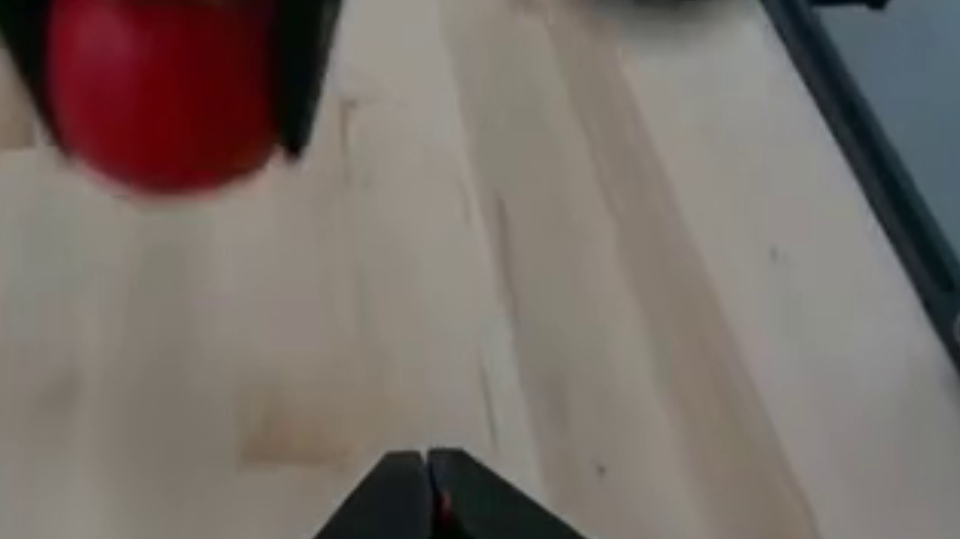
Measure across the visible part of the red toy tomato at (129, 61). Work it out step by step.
True size ≈ 5.1 cm
Endpoints: (49, 65), (265, 56)
Size in the image = √((265 - 49)² + (65 - 56)²) = 216 px
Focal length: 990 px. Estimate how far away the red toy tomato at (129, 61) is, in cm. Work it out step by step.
Depth = focal length × true size / size in the image = 990 × 5.1 / 216 = 23.4 cm
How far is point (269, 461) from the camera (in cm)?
29.7
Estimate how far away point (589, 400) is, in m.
0.308
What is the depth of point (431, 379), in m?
0.314
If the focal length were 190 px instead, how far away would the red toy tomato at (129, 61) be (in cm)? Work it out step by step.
Depth = focal length × true size / size in the image = 190 × 5.1 / 216 = 4.5 cm
